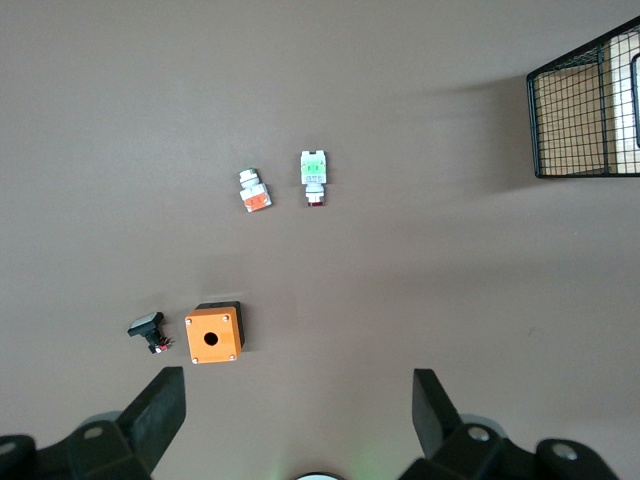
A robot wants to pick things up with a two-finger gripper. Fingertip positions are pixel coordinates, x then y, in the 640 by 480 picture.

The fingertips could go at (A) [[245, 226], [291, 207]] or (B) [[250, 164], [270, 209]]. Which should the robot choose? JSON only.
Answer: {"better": "B", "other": "misses"}

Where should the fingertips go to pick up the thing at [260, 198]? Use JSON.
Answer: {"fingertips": [[237, 197], [271, 182]]}

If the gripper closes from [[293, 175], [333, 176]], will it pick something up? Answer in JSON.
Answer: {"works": true}

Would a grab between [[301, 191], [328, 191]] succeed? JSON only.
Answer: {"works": true}

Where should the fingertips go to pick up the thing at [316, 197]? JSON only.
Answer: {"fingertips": [[295, 178], [331, 178]]}

